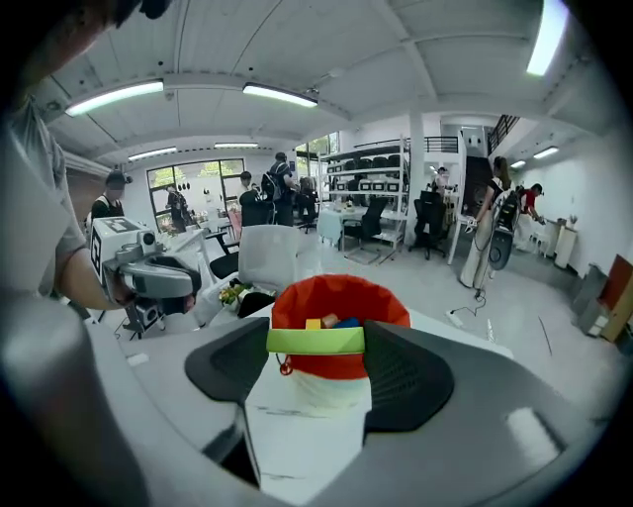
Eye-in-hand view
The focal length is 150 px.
How much distance separates the camera from the spot at pixel (316,123) (m)? Answer: Looking through the camera, the spot at pixel (316,123) is about 3.30 meters away.
Tell me how far into the scene the spot at pixel (358,257) sits, measured from the camera. Use m. Answer: In camera coordinates, the spot at pixel (358,257) has a depth of 2.41 meters.
Does the spot at pixel (403,152) fall at a range of less than 5 meters from the camera? Answer: yes
Estimate the camera's range to the spot at pixel (418,190). Use m. Answer: The camera's distance to the spot at pixel (418,190) comes out to 2.42 meters.
Tell me how far into the scene the spot at pixel (406,229) sits, measured from the camera. Use m. Answer: The spot at pixel (406,229) lies at roughly 2.71 meters from the camera.
Is the distance from the camera to the spot at pixel (432,329) greater than the distance to the spot at pixel (411,191)? Answer: no
